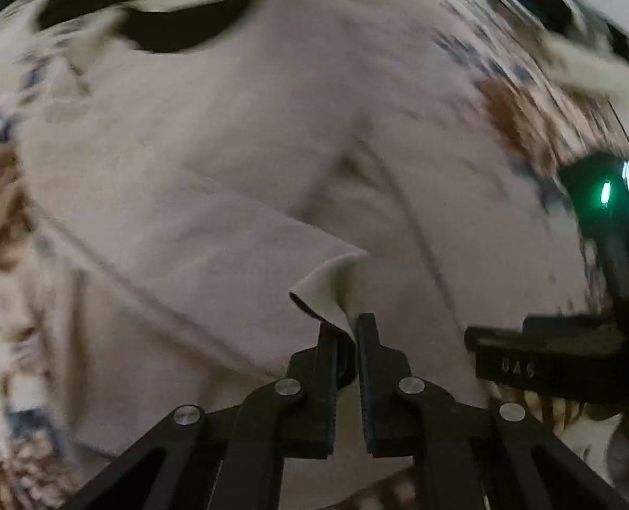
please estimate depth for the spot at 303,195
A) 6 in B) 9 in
B

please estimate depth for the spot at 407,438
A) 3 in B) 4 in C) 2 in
A

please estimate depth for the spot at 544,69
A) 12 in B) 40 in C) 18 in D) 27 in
A

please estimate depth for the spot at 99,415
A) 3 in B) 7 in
B

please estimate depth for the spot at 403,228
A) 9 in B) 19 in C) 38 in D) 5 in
A

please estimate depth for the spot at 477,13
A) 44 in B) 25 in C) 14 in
C

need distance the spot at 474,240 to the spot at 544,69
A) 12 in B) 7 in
A

